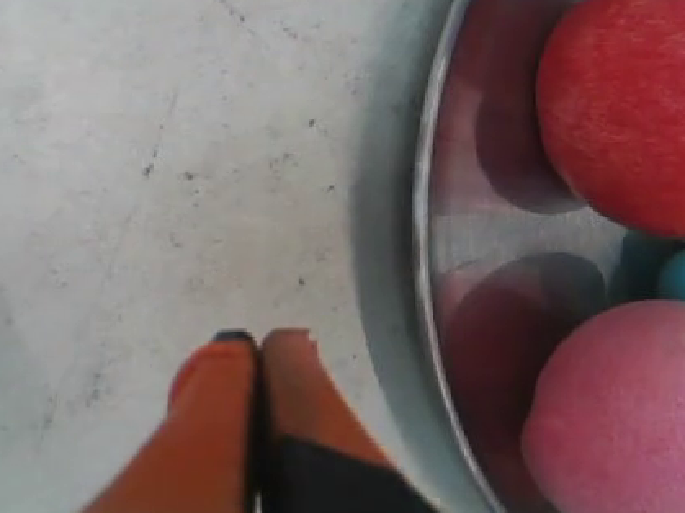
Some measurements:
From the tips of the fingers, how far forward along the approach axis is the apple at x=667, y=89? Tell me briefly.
Approximately 104 mm.
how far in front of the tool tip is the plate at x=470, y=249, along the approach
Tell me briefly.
The plate at x=470, y=249: 121 mm.
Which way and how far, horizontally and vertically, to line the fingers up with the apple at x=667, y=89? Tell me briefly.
106 mm right and 19 mm up, then it's aligned.
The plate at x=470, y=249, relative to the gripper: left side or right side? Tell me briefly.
Right.
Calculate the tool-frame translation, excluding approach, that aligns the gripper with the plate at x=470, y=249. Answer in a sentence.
To center the plate at x=470, y=249 on the tool axis, the gripper moves 64 mm right and 35 mm down.
